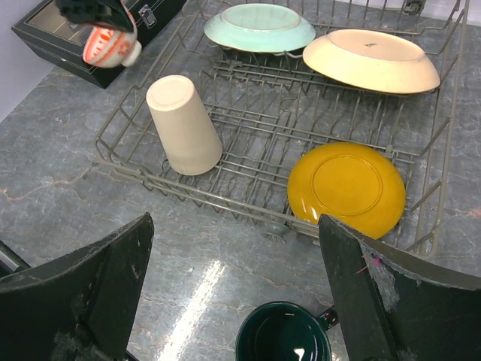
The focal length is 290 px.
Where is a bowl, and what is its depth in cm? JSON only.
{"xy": [109, 48], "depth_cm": 46.1}
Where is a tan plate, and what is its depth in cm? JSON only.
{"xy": [368, 59], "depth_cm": 37.3}
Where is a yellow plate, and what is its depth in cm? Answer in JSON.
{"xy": [344, 180], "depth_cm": 38.4}
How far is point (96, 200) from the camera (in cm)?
48.2
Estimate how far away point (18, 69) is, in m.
0.66
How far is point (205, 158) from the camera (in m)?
0.42
